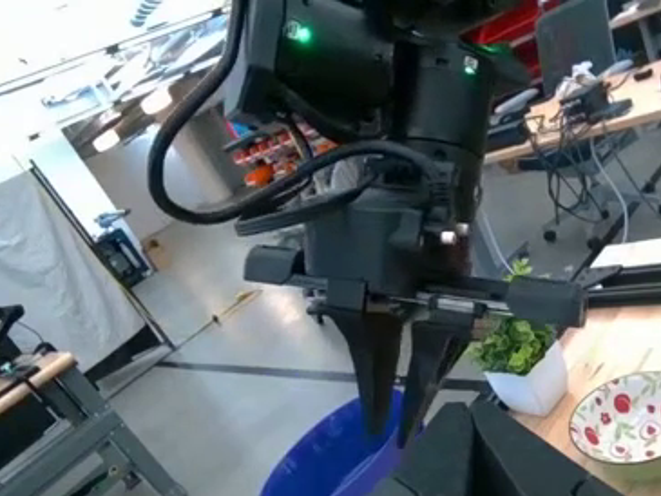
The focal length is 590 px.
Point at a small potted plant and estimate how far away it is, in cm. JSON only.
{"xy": [517, 355], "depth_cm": 60.8}
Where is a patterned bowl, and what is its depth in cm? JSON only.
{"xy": [641, 415], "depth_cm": 56.5}
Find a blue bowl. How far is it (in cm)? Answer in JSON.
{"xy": [339, 460], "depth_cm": 44.1}
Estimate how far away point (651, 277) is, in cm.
79.6
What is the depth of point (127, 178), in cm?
485.7
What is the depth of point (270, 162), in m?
3.819
